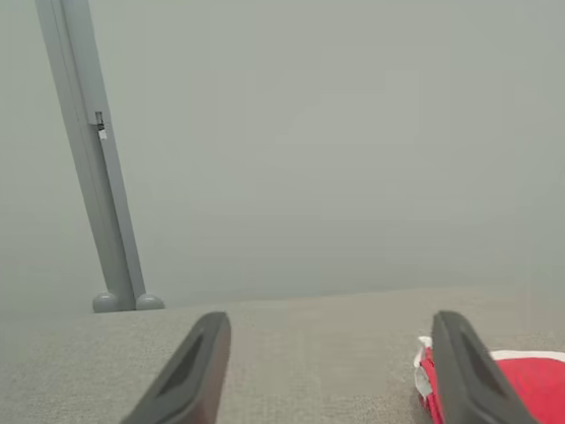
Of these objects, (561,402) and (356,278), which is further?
(356,278)

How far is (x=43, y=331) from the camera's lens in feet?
1.39

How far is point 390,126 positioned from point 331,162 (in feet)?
0.30

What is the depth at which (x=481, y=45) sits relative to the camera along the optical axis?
0.64m

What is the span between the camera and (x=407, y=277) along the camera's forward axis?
0.74 meters

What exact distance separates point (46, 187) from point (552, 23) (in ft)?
2.28

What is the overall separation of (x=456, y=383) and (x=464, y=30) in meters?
0.64

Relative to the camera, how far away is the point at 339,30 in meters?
0.64

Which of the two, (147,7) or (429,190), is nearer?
(147,7)

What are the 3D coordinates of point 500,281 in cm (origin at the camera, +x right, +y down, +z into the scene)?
(33.5, 10.6, 74.2)

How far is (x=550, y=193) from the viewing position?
70.1cm

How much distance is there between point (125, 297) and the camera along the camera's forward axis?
0.78 meters

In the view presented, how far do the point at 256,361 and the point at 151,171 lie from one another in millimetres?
412

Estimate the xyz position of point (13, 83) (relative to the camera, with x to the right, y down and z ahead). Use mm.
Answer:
(-336, -158, 679)

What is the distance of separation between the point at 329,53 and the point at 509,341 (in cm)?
42.5

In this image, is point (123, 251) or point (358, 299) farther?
point (123, 251)

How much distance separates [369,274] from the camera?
0.74 meters

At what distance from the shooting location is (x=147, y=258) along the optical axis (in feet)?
2.43

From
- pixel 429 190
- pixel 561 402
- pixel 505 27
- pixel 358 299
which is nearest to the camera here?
pixel 561 402

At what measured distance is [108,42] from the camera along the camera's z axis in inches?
25.64

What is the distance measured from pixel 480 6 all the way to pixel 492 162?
0.645ft

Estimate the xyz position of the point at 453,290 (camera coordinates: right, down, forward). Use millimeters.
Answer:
(163, 75, 462)

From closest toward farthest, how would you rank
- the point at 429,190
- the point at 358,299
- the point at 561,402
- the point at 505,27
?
the point at 561,402
the point at 358,299
the point at 505,27
the point at 429,190
